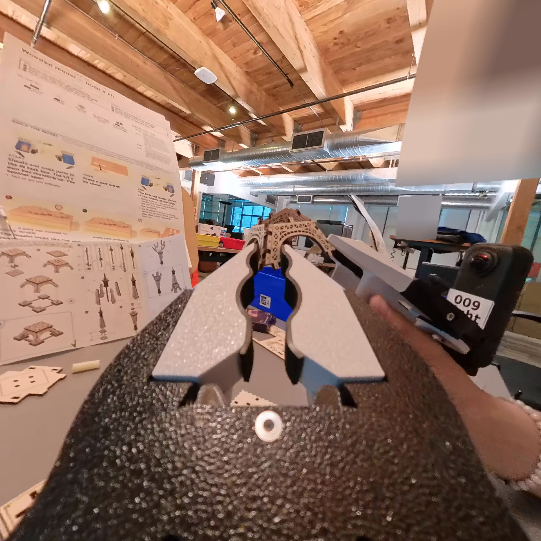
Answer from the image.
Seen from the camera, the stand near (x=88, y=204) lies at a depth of 40.0 centimeters.
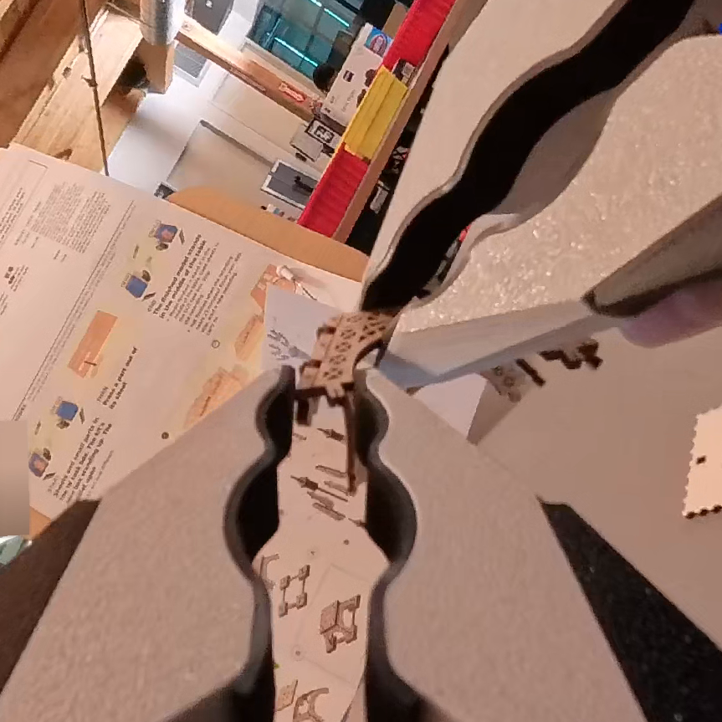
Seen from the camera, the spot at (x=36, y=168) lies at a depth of 66.9 centimeters.
